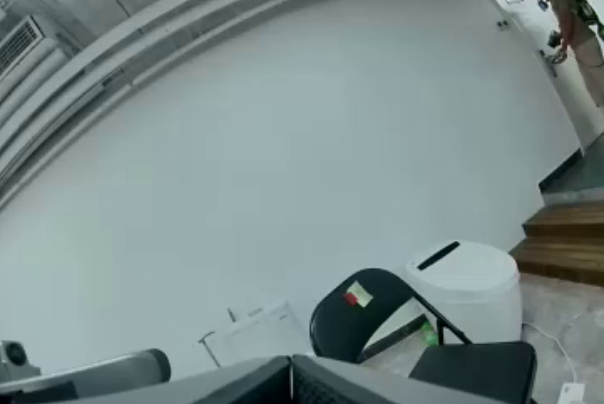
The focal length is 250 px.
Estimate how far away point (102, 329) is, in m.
1.648
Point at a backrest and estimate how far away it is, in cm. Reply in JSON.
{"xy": [343, 324], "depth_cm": 75.1}
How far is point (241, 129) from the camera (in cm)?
166.4
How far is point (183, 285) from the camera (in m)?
1.654
